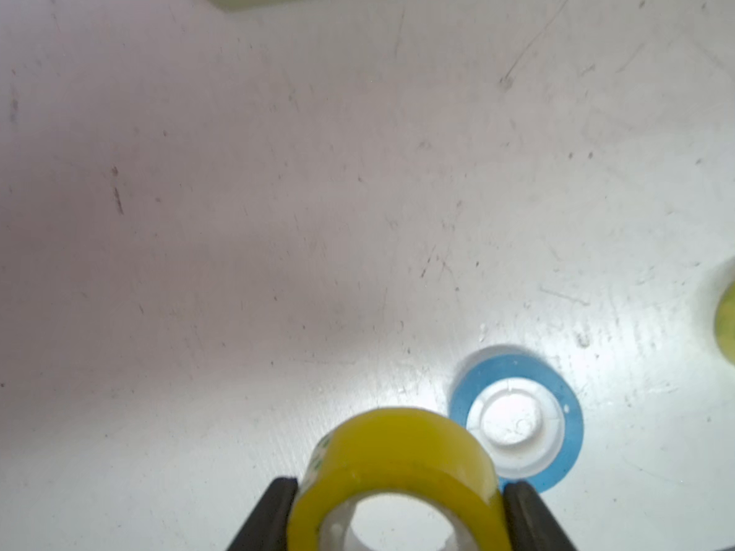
Query: Measure the spot at pixel x=530, y=143 to the spot at pixel x=390, y=378, straight line. Measure in cm.
Result: Roughly 10.6 centimeters
Query: how far between the spot at pixel x=351, y=373 and the spot at pixel x=390, y=325
Measure in cm.
Result: Roughly 2.6 centimeters
Query: What depth does the camera see the spot at pixel x=530, y=143 at? Measure in cm.
Result: Roughly 15.7 centimeters
Query: What's the depth to the spot at pixel x=390, y=378? Measure in cm.
Result: Roughly 17.4 centimeters
Query: Could you tell me how far apart the spot at pixel x=72, y=238 and the spot at pixel x=270, y=107 really are? Measure in cm.
Result: Roughly 9.8 centimeters
